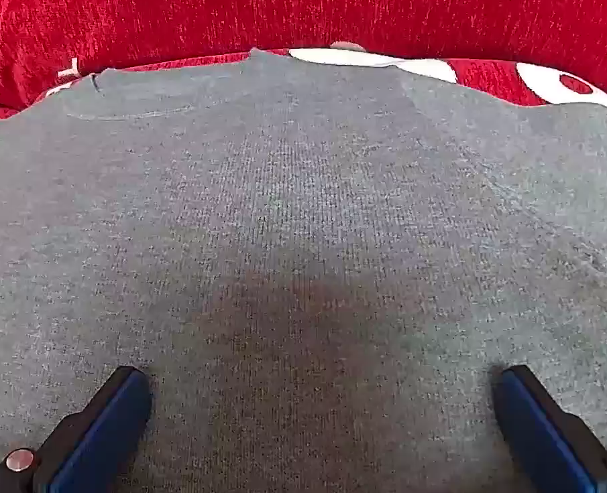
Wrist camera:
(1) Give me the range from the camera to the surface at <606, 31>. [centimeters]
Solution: 24.9 cm
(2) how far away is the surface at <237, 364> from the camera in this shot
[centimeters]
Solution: 11.7 cm
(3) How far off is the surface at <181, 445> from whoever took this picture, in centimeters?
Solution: 10.0 cm
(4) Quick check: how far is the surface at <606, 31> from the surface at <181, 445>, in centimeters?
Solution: 40.5 cm
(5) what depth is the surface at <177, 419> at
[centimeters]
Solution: 10.5 cm
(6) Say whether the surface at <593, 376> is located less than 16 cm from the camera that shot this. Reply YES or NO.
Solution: YES
